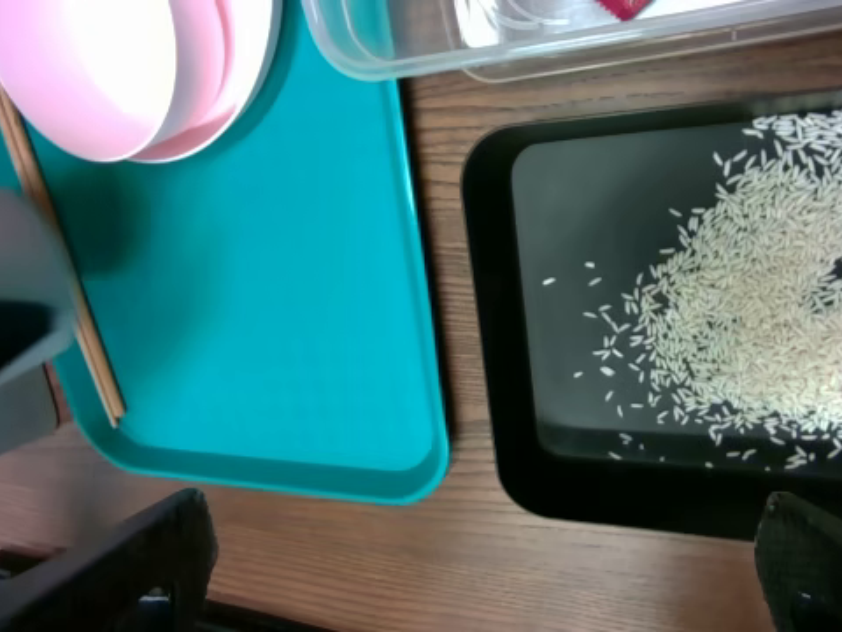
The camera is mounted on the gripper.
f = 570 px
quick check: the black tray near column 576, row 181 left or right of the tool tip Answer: Right
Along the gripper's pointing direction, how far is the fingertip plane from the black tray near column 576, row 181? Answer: Approx. 0.191 m
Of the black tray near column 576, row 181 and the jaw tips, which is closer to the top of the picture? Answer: The black tray near column 576, row 181
